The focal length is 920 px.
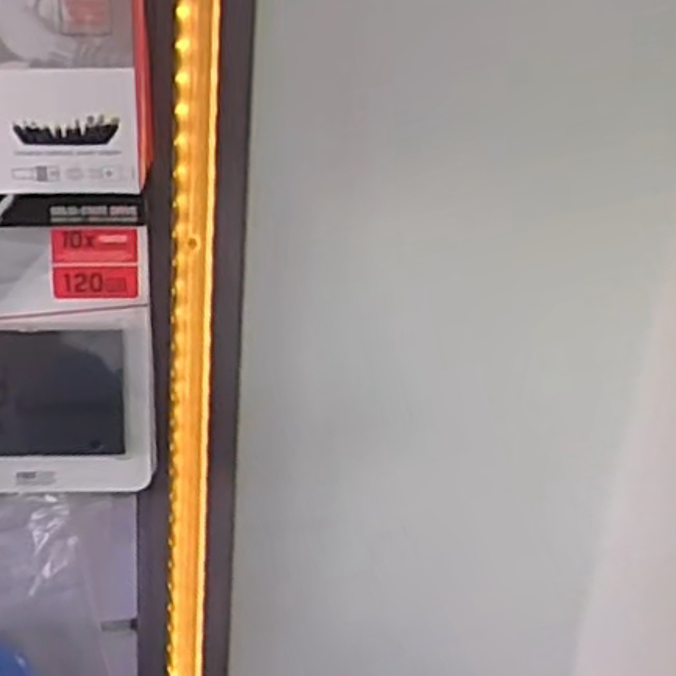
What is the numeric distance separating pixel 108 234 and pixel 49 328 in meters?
0.060

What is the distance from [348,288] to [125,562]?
22.4 cm

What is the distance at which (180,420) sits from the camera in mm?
567

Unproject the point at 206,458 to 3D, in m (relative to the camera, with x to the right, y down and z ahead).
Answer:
(-0.082, 0.075, 0.568)

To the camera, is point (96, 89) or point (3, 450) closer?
point (96, 89)

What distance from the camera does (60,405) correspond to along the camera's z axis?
562 millimetres

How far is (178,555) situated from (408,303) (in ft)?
0.725

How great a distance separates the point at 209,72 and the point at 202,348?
0.157 m

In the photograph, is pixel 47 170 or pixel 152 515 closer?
pixel 47 170

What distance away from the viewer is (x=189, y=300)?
1.777ft

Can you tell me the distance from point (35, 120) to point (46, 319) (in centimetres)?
13.2

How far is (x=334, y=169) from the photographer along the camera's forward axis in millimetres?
563

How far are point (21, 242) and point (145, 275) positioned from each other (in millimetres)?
69

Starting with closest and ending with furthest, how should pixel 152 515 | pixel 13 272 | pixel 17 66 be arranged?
pixel 17 66
pixel 13 272
pixel 152 515

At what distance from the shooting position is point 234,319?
0.525 m

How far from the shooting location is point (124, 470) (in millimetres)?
503

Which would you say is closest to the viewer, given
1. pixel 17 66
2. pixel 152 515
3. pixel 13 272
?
pixel 17 66

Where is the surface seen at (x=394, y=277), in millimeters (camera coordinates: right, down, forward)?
(32, -36, 568)

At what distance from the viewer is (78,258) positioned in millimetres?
484

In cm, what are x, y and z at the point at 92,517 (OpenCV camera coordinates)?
(-14.7, 10.8, 53.7)

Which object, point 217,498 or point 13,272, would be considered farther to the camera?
point 217,498

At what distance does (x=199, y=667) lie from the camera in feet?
2.025

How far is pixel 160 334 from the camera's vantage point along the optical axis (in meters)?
0.516
